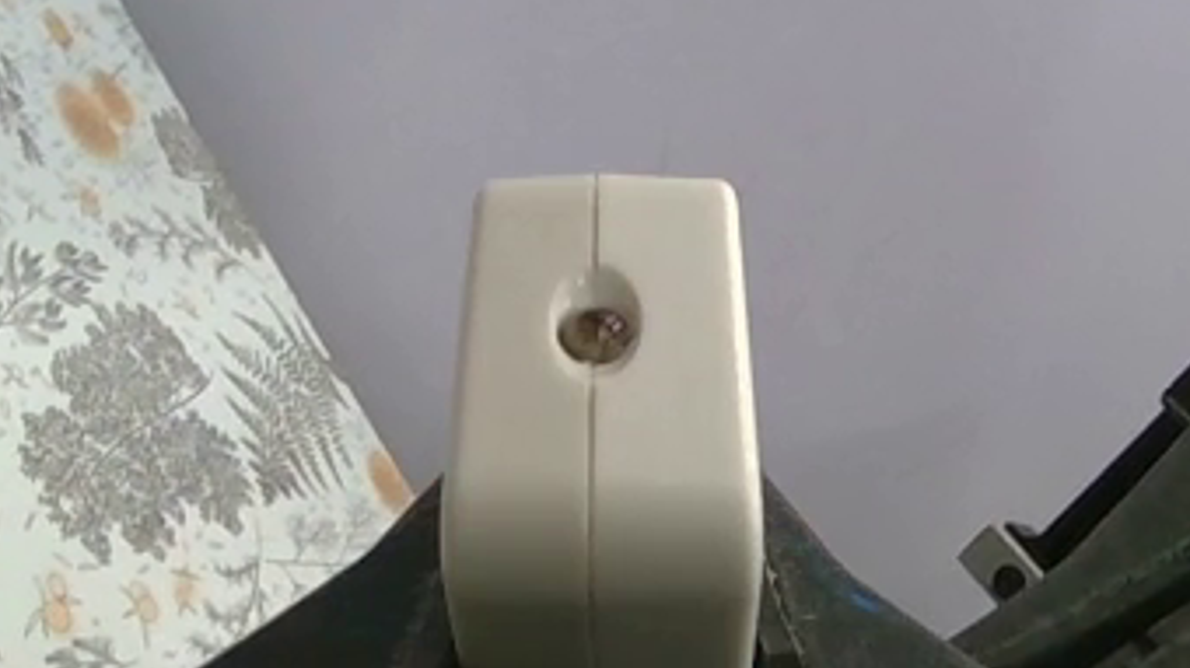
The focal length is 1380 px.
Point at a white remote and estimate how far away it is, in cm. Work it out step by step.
Location: (603, 519)
Edge pixels: (460, 659), (750, 659)
Size in pixels = 750 − 460 = 290 px
Physical size ≈ 1.8 cm
Depth = focal length × physical size ÷ size in pixels = 1380 × 1.8 ÷ 290 = 8.6 cm
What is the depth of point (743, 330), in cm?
8.9
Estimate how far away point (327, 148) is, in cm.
77.4
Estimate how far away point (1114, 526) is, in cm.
17.5
